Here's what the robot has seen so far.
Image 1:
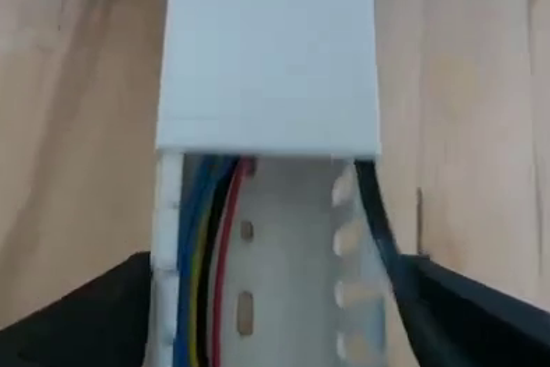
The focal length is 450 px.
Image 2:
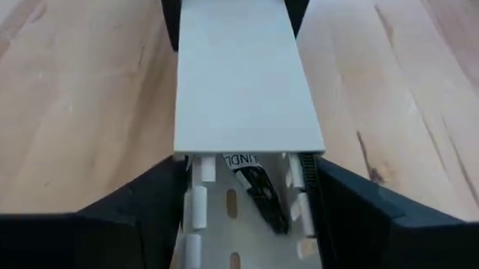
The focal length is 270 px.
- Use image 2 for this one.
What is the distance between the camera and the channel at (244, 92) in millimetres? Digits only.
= 100
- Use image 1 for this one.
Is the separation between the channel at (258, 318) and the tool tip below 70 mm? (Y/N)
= Y
